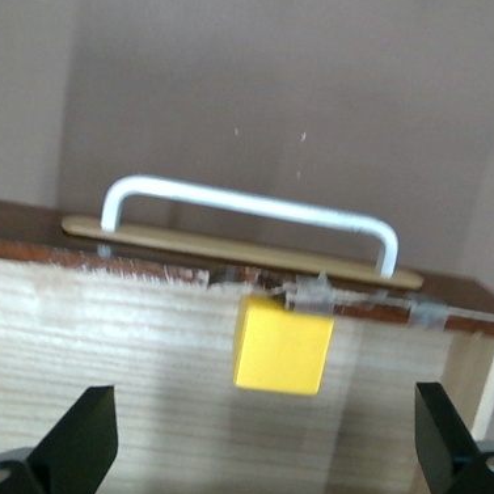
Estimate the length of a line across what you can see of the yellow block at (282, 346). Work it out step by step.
Physical size ≈ 5.0 cm
Endpoints: (235, 339), (325, 354)
Size in pixels = √((325 - 235)² + (354 - 339)²) = 91 px
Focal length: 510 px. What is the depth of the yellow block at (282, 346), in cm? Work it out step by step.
Distance from the camera = focal length × physical size / size in pixels = 510 × 5.0 / 91 = 28.0 cm
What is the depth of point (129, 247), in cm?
25.7
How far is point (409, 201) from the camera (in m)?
0.439
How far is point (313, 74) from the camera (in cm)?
40.1
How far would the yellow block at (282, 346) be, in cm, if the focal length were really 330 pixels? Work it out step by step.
Distance from the camera = focal length × physical size / size in pixels = 330 × 5.0 / 91 = 18.1 cm
